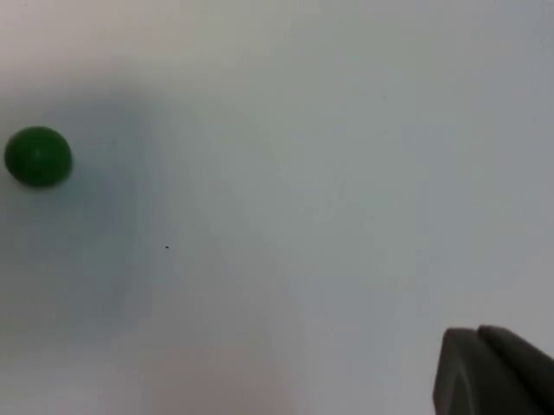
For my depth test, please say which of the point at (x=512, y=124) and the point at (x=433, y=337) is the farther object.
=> point at (x=512, y=124)
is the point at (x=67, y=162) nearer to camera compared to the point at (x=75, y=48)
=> yes
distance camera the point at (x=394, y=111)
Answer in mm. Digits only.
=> 428
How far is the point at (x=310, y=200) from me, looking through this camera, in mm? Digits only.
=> 396
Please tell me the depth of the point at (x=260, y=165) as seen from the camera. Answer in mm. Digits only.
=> 407
